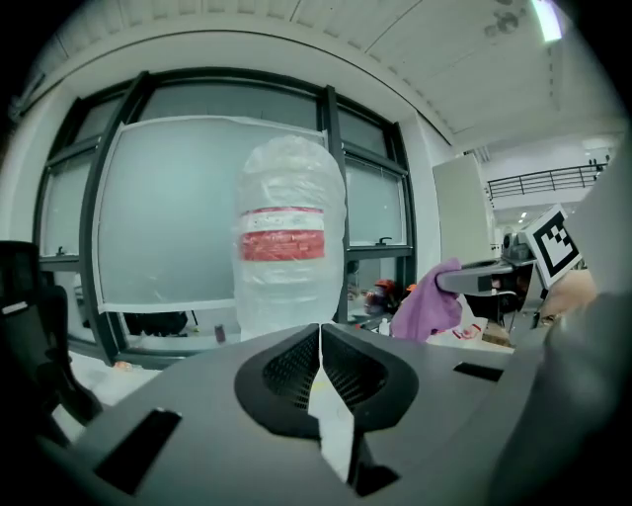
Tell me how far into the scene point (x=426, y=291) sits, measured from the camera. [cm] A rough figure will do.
18
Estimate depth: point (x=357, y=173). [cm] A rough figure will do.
114
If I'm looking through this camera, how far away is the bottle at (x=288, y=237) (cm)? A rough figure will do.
26
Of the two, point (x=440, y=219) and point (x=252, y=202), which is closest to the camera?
point (x=252, y=202)
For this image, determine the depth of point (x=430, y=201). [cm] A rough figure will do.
117
